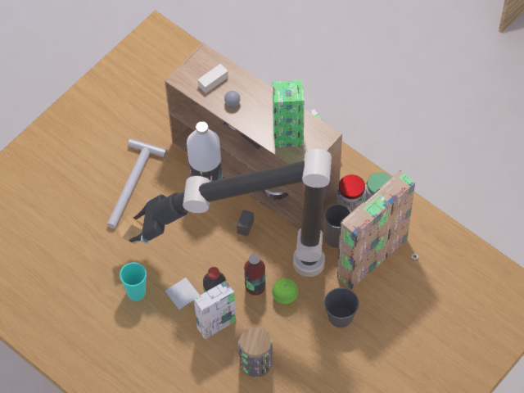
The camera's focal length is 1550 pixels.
How far would I have to move to get from the box at (288, 113) to the block at (213, 78) in a straight line? Use meters. Round it.
approx 0.3 m

What depth would a depth sensor at the camera report for the box at (288, 113)? Use meters. Round it.
It's 3.9 m away.

How far away does the block at (213, 78) sit from the point where this was shot? Use meters. Round it.
It's 4.1 m away.

how far is it pixel (75, 139) to the hammer at (134, 175)
Use meters. Round it.
About 0.2 m, straight-line.

Estimate depth: the hammer at (134, 175). Use meters. Round it.
Approximately 4.3 m.

Which object, pixel (476, 268) or pixel (440, 1), has more distance to the camera?
Pixel (440, 1) is the more distant one.

I'm checking: pixel (185, 291) further than 9 m from the camera? Return a boolean.
false

I want to know how far pixel (199, 51) is from pixel (347, 151). Use meters. Round it.
About 0.5 m, straight-line.

